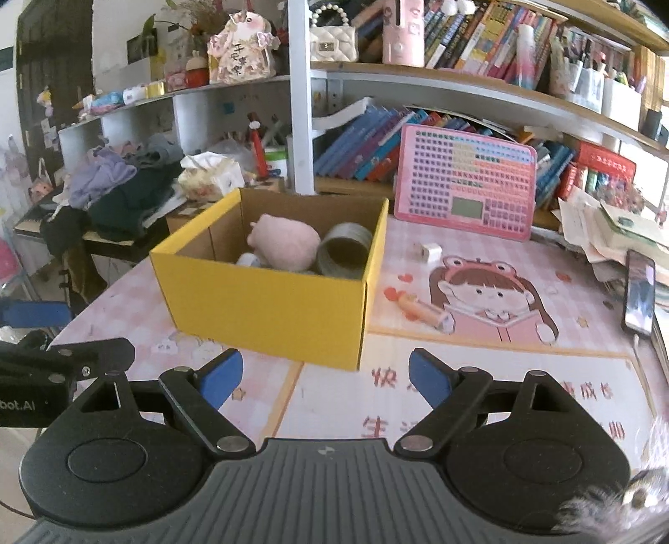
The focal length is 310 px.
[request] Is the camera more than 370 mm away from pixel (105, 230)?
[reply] yes
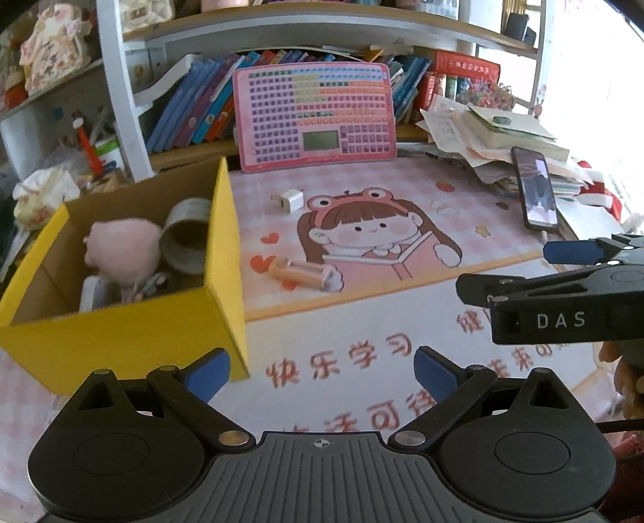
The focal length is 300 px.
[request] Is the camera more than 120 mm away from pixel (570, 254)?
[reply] yes
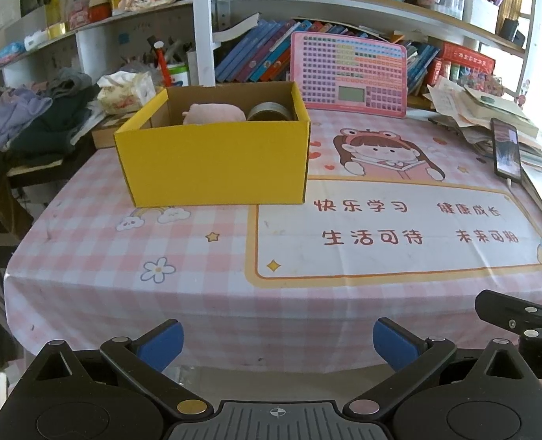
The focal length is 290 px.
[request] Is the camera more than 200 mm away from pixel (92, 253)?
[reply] yes
